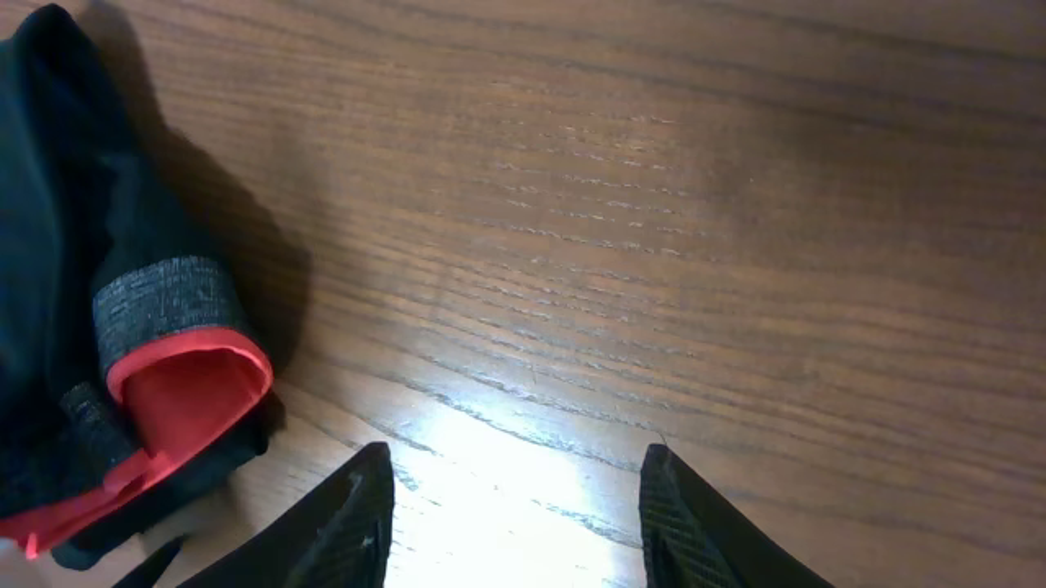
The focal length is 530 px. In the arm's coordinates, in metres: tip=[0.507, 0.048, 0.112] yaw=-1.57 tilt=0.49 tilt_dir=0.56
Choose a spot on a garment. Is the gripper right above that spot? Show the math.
Garment: at (136, 369)
Where the gripper would land: (601, 374)
Error right in the picture ≈ -0.179 m
Error up in the picture ≈ 0.000 m
Picture right, in the arm's axes = (cos(yaw), sin(yaw)) = (cos(-1.57), sin(-1.57)) = (0.001, -1.000)
Picture up, in the arm's axes = (-sin(yaw), cos(yaw)) = (1.000, 0.001)
Move = error right × picture right + error up × picture up = -0.179 × (0.001, -1.000) + 0.000 × (1.000, 0.001) = (0.000, 0.179) m
New position = tip + move = (0.507, 0.048) + (0.000, 0.179) = (0.507, 0.227) m
Distance to move = √(0.000² + 0.179²) = 0.179 m
Lined up (within 0.02 m)? 0.179 ≥ 0.02, so no
